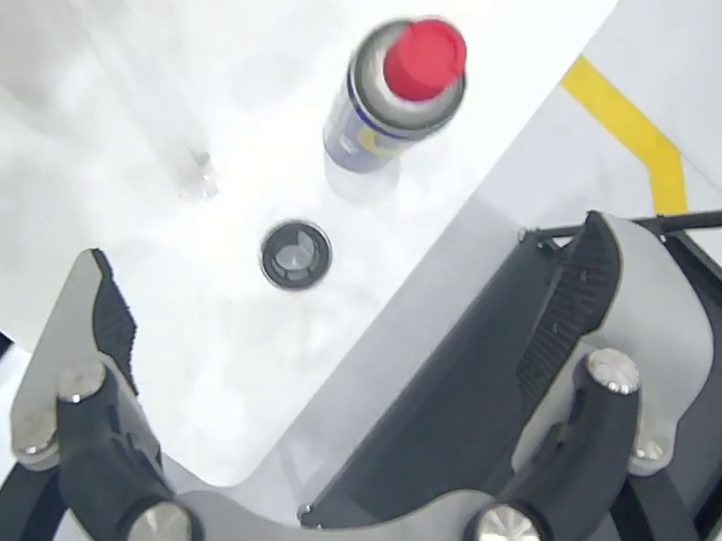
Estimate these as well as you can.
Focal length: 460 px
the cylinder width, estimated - 0.055m
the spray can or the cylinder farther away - The cylinder
